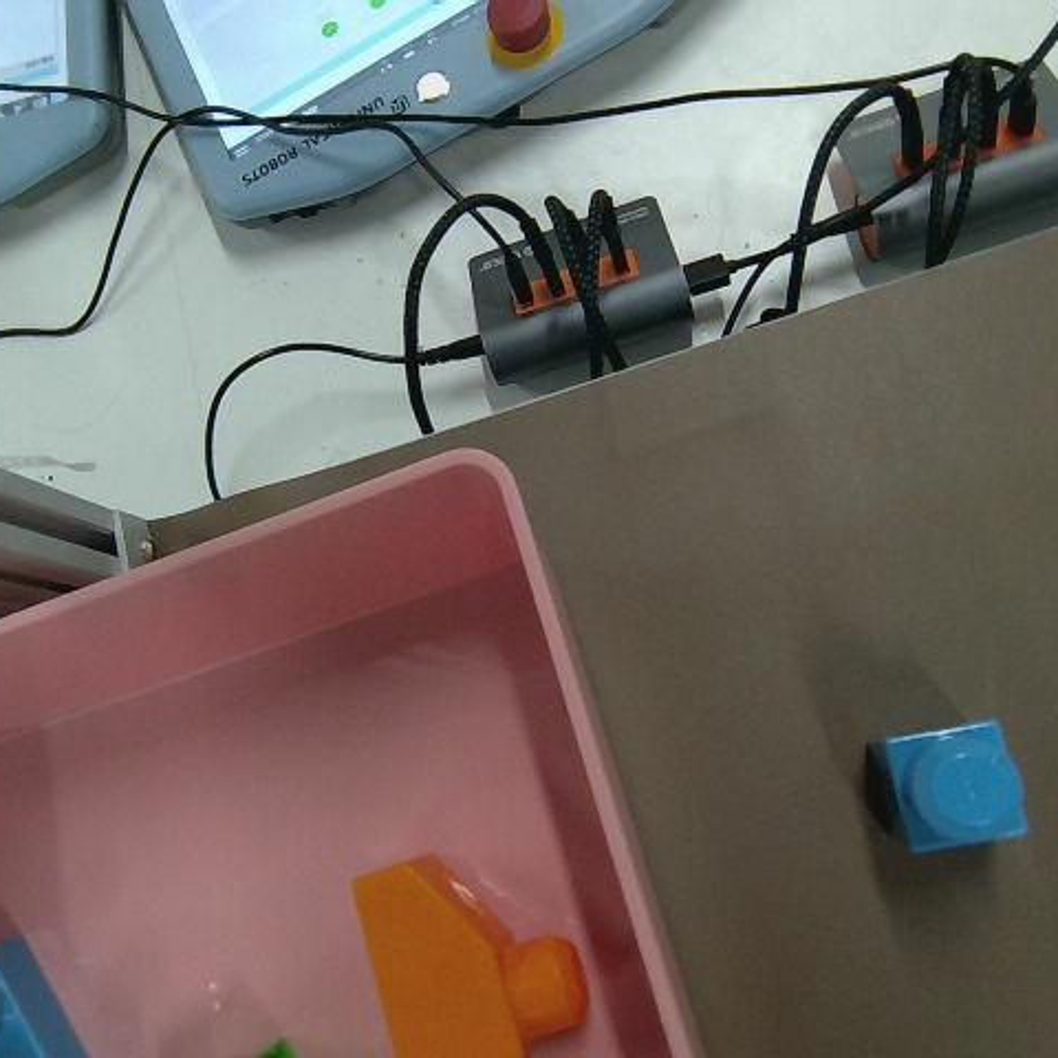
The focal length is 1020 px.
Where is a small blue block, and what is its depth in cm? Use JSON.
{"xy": [951, 781], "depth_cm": 26.4}
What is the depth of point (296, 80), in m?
0.518
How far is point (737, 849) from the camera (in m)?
0.324
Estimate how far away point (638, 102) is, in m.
0.506
